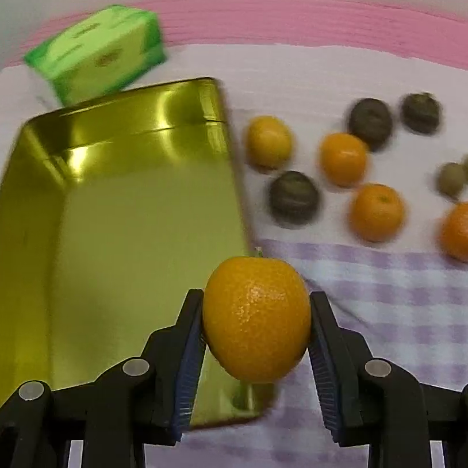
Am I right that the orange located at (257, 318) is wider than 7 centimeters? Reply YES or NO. NO
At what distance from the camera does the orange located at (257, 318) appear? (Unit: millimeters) about 97 millimeters
